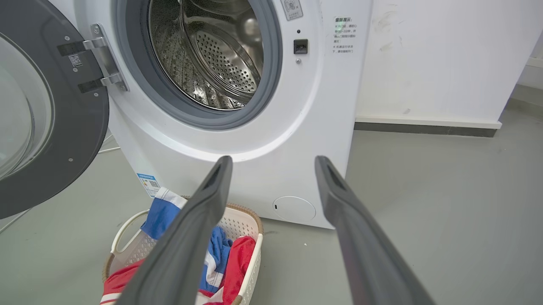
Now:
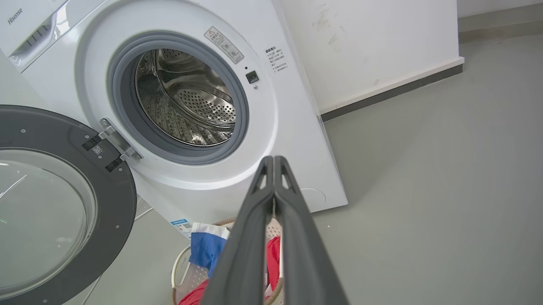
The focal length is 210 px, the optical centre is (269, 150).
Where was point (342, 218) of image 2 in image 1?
[323, 241]
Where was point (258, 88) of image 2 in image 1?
[301, 64]
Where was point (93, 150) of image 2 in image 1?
[70, 58]
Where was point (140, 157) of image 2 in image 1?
[125, 89]
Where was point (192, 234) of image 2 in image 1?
[155, 199]
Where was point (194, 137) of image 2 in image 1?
[196, 91]
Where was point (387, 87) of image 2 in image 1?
[414, 121]
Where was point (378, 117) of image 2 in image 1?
[393, 147]
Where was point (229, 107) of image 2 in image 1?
[246, 74]
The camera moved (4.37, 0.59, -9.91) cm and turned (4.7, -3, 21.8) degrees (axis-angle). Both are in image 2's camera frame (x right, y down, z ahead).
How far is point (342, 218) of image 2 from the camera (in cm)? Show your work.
In image 1: (323, 241)
Lens distortion: small
Without the rotation = (323, 241) rotated by (-4.7, 3, -21.8) degrees = (372, 233)
Shift in x = 372 - 342 = 30 px
Pixels from centre = 372 - 269 = 103 px
Depth = (focal length * move right - pixels from centre * move ahead) / shift = (210 * 4.37 - 103 * (-9.91)) / 30 = (917.7 - (-1020.73)) / 30 = 1938.43 / 30 = 64.6 cm
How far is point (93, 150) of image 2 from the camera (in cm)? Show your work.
In image 1: (70, 58)
Lens distortion: too large to triangulate
Depth ~ 51.3 cm
